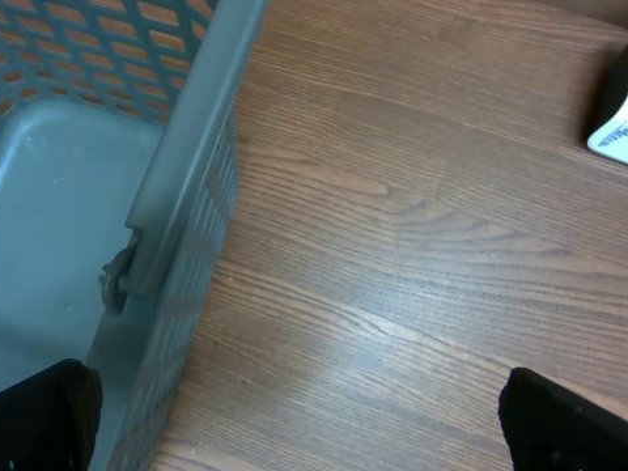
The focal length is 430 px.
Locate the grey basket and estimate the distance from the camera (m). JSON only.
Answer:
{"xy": [20, 196], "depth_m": 0.379}

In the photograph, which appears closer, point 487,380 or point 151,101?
point 151,101

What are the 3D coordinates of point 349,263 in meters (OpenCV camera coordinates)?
(0.033, 0.027, 0.404)

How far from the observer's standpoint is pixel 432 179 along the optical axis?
0.42 metres

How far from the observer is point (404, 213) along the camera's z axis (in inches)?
16.34

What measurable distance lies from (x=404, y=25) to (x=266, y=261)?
0.29 metres

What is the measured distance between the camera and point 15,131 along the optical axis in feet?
1.26

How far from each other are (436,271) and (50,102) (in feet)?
1.31

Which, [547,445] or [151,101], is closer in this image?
[547,445]

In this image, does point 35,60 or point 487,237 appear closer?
point 35,60

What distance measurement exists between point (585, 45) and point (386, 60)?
210 mm

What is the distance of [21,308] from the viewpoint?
0.36 m

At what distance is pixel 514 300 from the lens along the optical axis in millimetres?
404

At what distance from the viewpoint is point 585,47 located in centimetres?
45.3

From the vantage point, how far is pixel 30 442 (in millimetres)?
74

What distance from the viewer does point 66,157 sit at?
1.273 ft

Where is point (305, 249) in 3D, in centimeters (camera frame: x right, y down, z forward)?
(-0.9, 1.3, 40.5)

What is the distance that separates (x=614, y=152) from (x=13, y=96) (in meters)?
0.56
